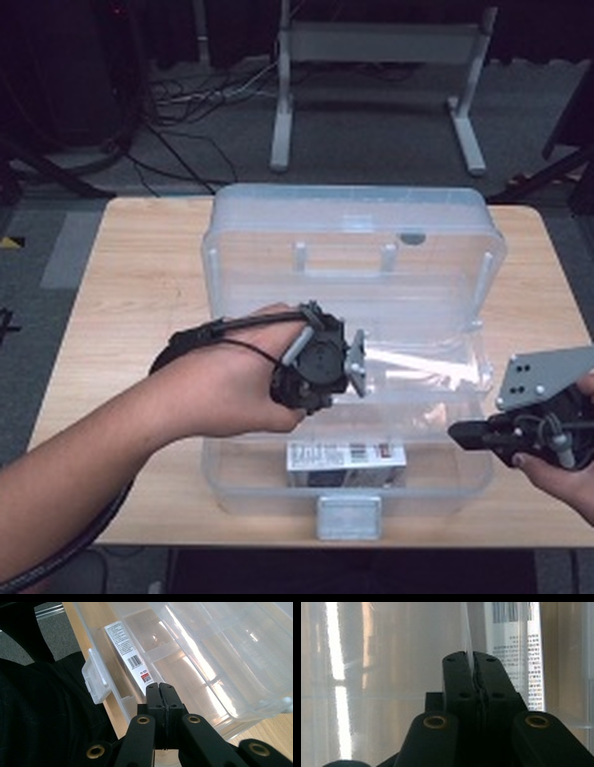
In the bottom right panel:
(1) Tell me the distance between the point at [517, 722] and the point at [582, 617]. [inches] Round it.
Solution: 5 inches
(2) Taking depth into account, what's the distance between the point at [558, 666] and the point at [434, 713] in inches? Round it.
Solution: 8 inches
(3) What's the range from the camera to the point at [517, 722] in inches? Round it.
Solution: 3 inches
